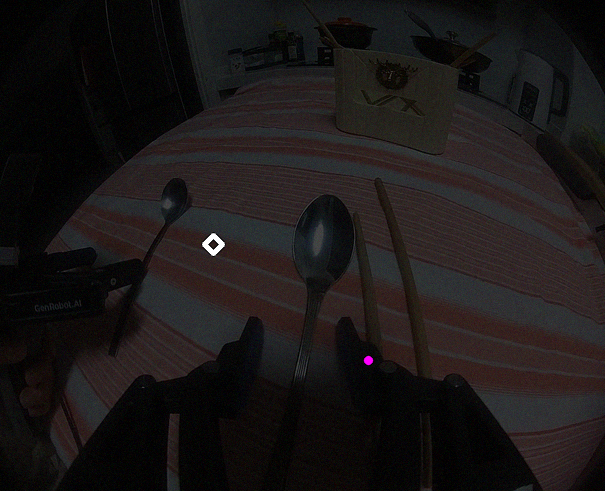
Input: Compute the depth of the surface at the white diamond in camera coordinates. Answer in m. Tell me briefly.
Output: That's 0.173 metres.
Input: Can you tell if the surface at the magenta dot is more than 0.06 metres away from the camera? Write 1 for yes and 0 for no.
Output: 1
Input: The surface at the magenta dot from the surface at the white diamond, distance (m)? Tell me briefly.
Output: I'd say 0.139 metres.
